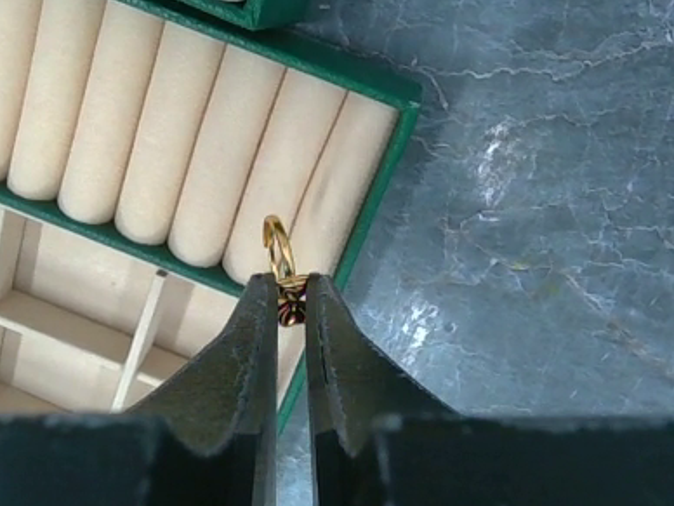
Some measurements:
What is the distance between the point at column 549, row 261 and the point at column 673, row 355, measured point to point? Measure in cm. About 4.8 cm
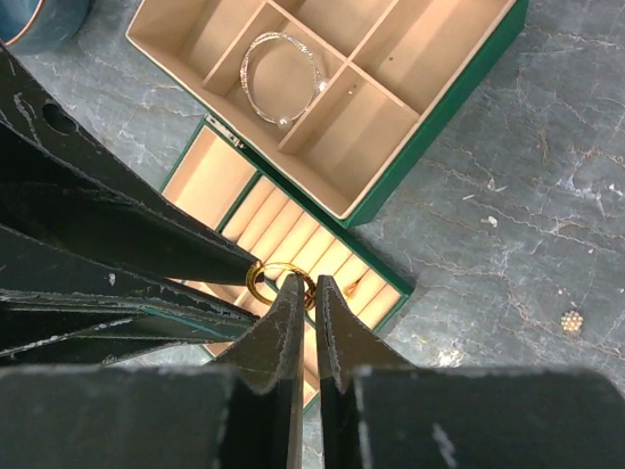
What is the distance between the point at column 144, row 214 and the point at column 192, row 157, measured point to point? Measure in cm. About 25.8 cm
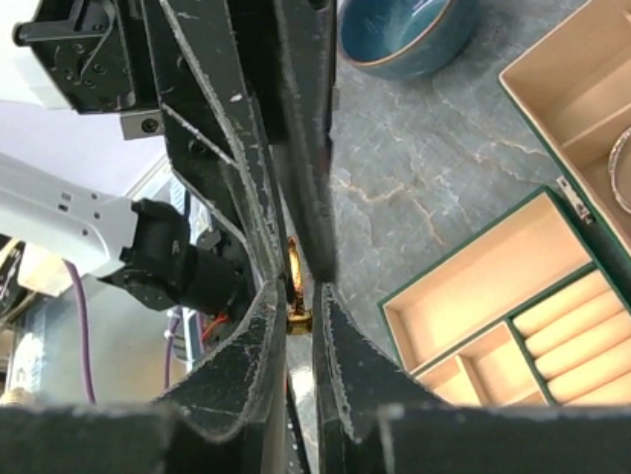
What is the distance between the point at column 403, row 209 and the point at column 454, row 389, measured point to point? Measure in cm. About 16.6 cm
